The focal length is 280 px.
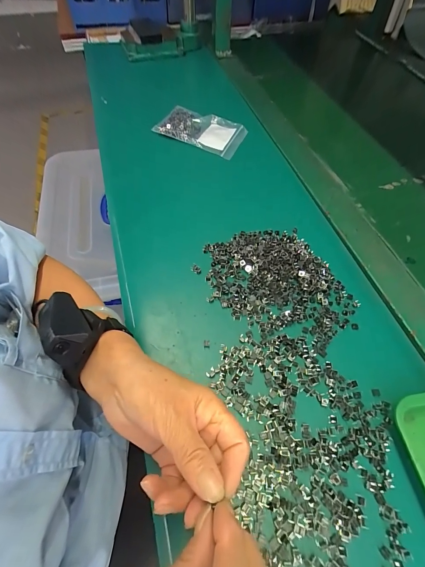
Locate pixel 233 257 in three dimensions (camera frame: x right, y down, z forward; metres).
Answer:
(0.027, -0.033, 0.365)

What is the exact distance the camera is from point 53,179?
41.14 inches

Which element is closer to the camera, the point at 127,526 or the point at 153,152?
the point at 127,526

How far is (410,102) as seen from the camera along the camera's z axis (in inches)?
44.77

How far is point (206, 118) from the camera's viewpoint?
20.68 inches

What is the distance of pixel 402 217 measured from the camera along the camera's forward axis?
424 mm

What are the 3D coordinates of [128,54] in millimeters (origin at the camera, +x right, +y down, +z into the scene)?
(-203, -556, 690)

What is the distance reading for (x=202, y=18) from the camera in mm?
789

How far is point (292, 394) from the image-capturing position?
28.1cm

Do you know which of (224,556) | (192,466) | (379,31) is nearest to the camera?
(224,556)

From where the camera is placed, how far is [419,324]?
0.33 meters

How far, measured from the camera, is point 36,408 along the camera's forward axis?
218 millimetres

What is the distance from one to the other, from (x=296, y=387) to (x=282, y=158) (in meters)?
0.38

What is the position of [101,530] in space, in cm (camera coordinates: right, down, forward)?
(-12.8, 28.3, 32.6)

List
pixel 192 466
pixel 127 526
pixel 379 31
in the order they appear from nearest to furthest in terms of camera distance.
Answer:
pixel 192 466
pixel 127 526
pixel 379 31

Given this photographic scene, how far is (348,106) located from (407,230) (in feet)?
3.12

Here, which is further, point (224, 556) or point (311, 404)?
point (311, 404)

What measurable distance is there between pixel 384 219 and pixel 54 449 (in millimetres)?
490

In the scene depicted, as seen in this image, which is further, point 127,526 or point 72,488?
point 127,526

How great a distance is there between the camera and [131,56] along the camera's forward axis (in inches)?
27.14

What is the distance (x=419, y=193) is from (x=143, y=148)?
0.49m

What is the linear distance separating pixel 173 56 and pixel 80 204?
0.63 meters

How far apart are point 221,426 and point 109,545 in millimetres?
261
